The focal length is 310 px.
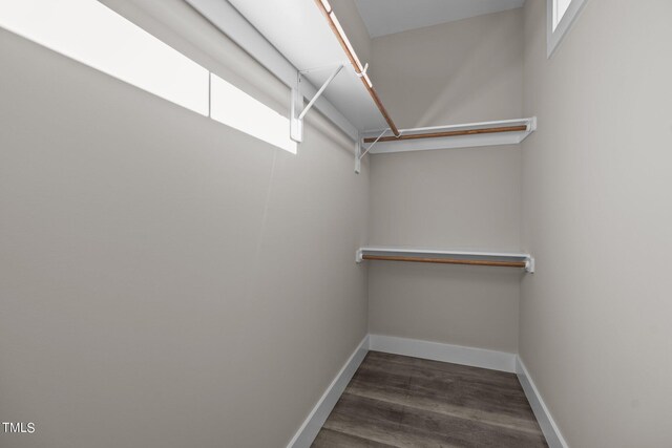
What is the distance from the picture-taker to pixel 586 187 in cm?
120

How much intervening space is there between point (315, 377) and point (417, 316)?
1.17m

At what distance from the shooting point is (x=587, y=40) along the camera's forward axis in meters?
1.19

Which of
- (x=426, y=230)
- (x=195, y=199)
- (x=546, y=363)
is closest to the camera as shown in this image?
(x=195, y=199)

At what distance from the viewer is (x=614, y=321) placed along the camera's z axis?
100 cm

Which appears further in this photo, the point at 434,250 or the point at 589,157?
the point at 434,250

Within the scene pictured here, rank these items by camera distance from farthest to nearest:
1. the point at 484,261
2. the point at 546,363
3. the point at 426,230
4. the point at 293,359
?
1. the point at 426,230
2. the point at 484,261
3. the point at 546,363
4. the point at 293,359

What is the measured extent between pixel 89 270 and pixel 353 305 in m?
1.80

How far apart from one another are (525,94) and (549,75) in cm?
55

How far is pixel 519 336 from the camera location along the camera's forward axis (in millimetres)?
2215

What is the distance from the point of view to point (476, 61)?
233 centimetres

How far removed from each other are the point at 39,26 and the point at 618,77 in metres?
1.51

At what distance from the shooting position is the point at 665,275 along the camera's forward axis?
79 cm

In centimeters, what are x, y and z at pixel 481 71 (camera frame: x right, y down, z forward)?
(110, -115, 232)

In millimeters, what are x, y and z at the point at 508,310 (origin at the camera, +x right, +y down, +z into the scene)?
(1275, 636, 2258)

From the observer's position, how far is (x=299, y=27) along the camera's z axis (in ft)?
3.30

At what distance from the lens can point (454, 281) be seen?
7.83 feet

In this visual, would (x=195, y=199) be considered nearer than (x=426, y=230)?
Yes

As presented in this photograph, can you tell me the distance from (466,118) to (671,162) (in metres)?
1.72

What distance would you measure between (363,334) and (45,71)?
240 centimetres

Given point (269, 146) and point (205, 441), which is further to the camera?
point (269, 146)

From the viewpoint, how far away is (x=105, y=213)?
2.01 feet

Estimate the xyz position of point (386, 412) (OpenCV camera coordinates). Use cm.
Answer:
(29, 109, 176)
